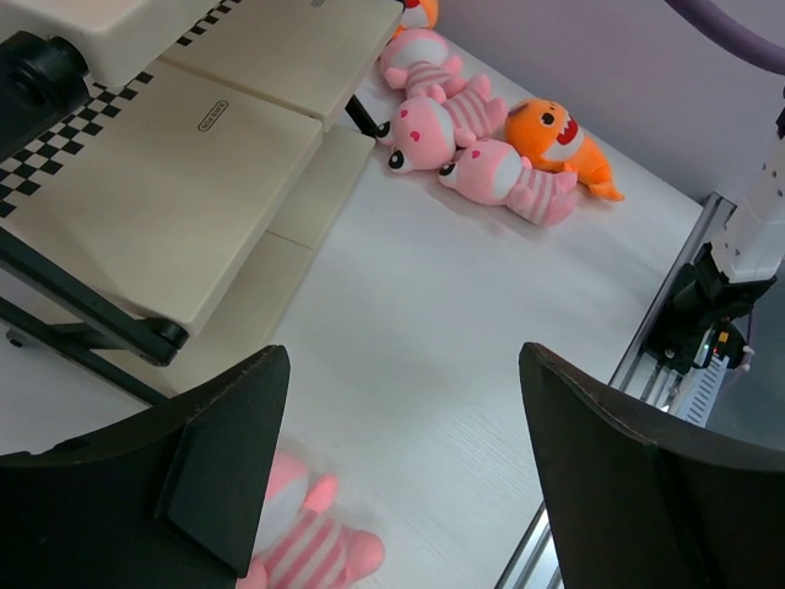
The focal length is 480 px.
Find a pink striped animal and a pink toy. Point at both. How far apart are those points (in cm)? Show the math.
Pink striped animal: at (429, 125), depth: about 69.9 cm
Pink toy: at (488, 172), depth: about 68.4 cm
Gap in the image plane: about 11.0 cm
Depth gap = 69.9 - 68.4 = 1.5 cm
Straight-line distance = sqrt(gap in the image plane^2 + depth gap^2) = sqrt(11.0^2 + 1.5^2) = 11.1 cm
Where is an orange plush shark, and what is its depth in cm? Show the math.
Position in the image: (541, 129)
Opposite edges: (516, 107), (617, 199)
Apparent span = sqrt((617 - 516)^2 + (199 - 107)^2) = 137 px
Physical span: about 22.2 cm
Depth = focal length * physical span / apparent span = 480 * 22.2 / 137 = 77.8 cm
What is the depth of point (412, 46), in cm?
80.1
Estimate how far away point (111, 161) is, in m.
0.38
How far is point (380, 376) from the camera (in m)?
0.58
